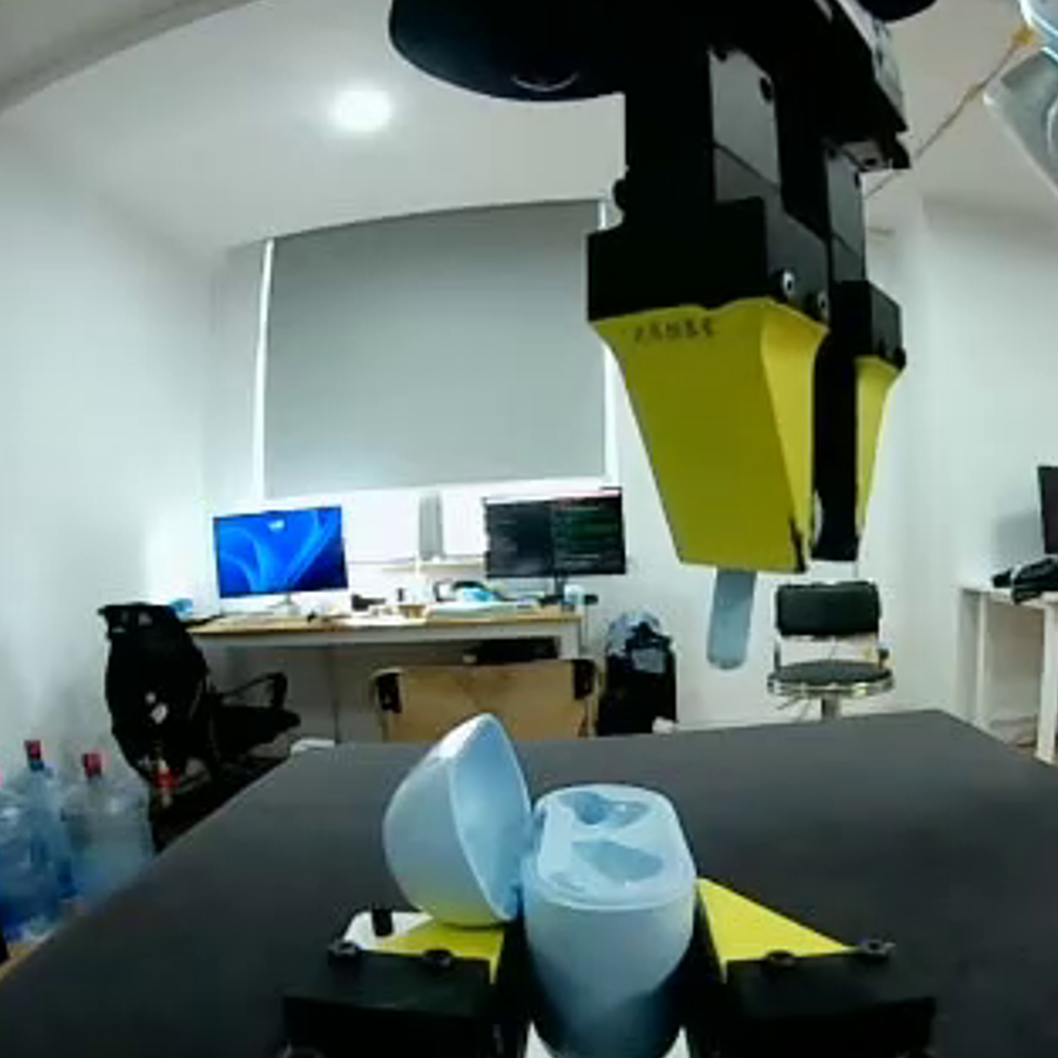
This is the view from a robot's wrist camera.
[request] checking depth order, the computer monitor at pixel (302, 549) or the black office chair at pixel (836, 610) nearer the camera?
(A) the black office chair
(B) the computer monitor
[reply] A
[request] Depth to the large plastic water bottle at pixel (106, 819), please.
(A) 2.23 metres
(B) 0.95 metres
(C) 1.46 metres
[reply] C
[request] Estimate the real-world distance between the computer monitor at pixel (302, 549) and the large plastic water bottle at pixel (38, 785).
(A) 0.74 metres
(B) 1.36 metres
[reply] B
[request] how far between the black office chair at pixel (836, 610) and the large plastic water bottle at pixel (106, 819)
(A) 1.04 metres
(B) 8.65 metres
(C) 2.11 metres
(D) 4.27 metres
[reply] C
